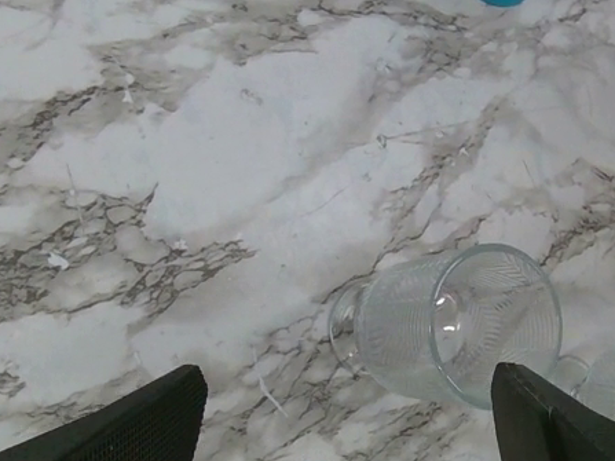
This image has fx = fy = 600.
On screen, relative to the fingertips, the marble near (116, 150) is higher.
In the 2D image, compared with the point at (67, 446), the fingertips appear higher.
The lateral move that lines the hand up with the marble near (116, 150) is 12 centimetres to the left.
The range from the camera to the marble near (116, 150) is 29 centimetres.
